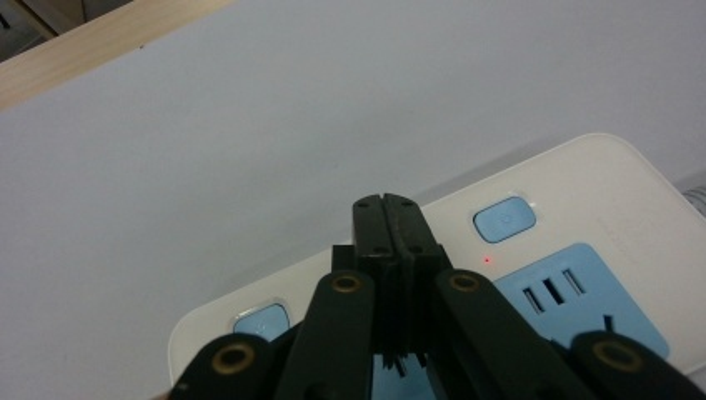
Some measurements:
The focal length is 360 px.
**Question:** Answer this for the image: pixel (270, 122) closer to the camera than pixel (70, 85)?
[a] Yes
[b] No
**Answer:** a

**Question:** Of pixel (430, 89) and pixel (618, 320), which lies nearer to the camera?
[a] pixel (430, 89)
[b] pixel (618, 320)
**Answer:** b

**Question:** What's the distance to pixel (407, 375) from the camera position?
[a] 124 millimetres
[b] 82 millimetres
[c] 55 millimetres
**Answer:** b

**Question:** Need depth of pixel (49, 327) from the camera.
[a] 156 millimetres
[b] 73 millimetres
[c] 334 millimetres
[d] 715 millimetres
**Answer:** a

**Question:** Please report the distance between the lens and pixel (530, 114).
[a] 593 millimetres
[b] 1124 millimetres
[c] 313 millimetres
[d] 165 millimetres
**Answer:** d

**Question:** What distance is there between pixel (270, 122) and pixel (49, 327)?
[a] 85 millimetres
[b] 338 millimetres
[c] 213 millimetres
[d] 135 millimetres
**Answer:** d

